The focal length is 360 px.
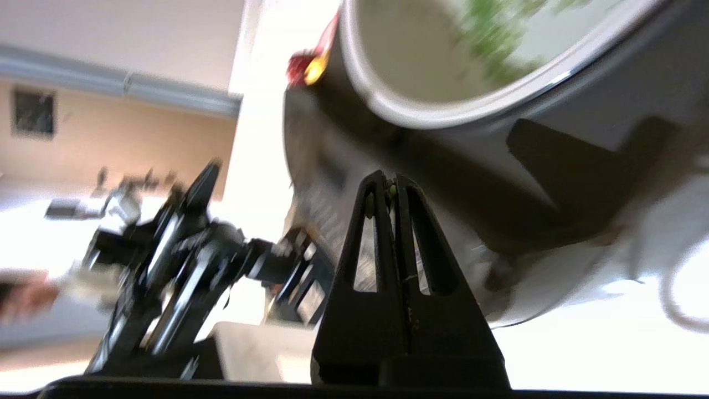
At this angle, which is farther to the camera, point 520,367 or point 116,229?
point 116,229

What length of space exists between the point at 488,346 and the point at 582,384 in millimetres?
269

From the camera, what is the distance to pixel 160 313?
0.573 m

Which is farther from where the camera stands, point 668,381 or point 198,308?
point 198,308

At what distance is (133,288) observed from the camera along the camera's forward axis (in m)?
0.540

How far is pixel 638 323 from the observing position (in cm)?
24.4

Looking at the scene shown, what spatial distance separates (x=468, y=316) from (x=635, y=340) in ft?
0.821

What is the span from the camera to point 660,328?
0.234 m

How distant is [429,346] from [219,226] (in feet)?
1.731

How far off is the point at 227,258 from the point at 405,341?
21.21 inches

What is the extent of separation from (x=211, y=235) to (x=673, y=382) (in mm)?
532

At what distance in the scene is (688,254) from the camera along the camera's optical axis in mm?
222

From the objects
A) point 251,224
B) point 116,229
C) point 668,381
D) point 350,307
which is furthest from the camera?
point 251,224

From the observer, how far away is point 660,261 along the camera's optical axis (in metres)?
0.229

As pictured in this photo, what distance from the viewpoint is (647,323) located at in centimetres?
24.0

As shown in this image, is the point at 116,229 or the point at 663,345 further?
the point at 116,229

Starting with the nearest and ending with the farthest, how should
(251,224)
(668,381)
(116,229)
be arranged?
1. (668,381)
2. (116,229)
3. (251,224)

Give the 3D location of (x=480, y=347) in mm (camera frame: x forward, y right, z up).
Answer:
(71, 25, -29)

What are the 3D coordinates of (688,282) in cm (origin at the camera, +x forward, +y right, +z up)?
(22.2, 21.1, -5.1)

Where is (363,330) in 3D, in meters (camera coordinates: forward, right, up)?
(0.076, 0.002, -0.028)

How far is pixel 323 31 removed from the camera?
2.037 feet

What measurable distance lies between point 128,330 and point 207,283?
13.7cm

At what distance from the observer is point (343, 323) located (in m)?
0.077
